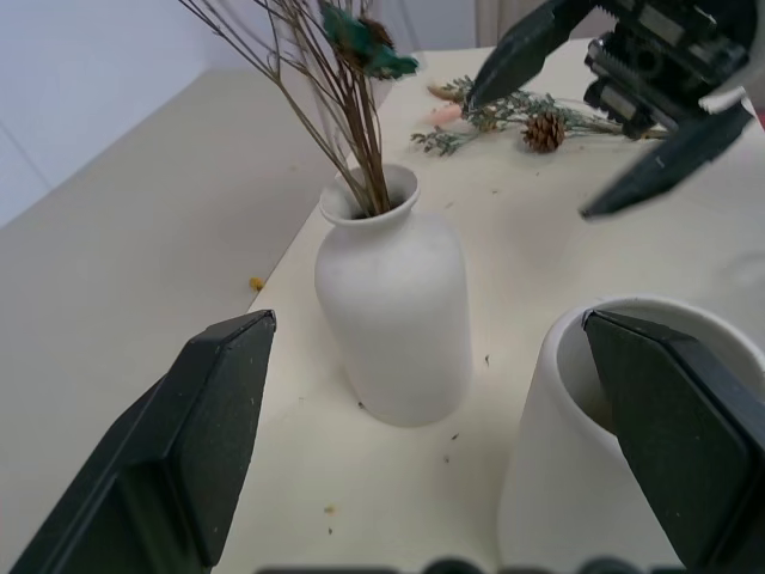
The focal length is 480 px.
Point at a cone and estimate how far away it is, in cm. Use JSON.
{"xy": [544, 130], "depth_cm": 45.4}
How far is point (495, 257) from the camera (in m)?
0.37
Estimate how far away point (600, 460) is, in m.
0.12
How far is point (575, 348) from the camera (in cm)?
15.6
